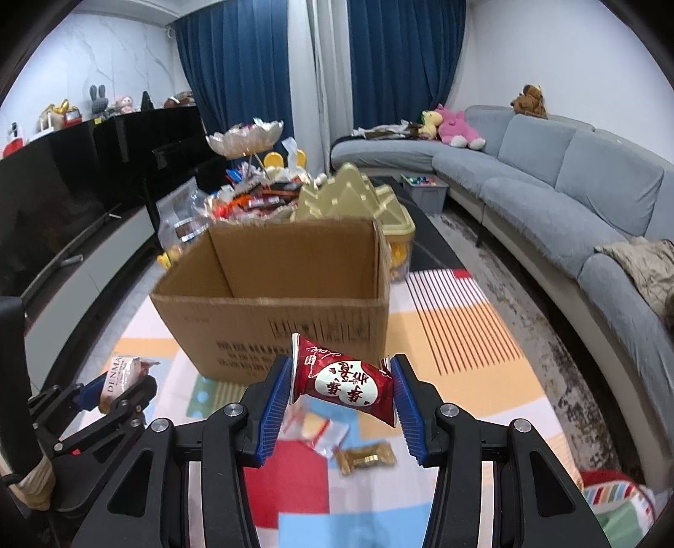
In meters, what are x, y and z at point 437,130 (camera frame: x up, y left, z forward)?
(1.522, -0.924, 2.021)

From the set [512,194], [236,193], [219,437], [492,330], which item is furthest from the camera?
[512,194]

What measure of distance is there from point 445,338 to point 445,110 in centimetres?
262.6

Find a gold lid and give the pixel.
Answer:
[358, 197]

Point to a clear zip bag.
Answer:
(183, 215)

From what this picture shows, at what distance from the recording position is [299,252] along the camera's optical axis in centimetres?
33.2

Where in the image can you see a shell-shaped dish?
(247, 137)

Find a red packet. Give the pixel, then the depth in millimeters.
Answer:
(346, 386), 101 millimeters

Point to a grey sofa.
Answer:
(568,197)

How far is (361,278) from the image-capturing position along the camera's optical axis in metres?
0.349

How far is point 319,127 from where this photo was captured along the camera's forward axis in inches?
84.02

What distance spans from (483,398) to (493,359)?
2.59 inches

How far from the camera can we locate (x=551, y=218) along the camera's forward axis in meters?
0.657

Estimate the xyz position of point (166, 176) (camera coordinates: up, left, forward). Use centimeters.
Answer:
(80.1, 122.9, 140.4)

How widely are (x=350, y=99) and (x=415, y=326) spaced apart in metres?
2.569

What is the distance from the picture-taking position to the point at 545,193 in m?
0.837

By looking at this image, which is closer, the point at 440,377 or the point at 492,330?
the point at 440,377

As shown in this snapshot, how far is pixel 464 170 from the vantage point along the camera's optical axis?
1.238 m

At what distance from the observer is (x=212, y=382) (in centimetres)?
30.2

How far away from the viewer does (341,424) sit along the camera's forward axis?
9.84 inches

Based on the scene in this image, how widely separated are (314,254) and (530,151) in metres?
1.832

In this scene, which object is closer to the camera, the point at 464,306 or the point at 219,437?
the point at 219,437

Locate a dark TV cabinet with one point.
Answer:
(84, 177)
